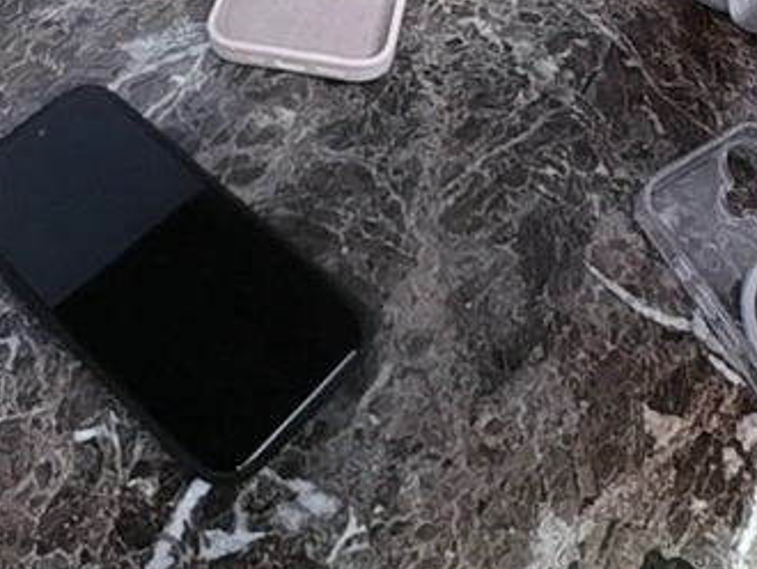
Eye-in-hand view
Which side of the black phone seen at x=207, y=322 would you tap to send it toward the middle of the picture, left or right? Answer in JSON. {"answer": "left"}
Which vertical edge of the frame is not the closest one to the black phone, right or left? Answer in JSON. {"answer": "right"}
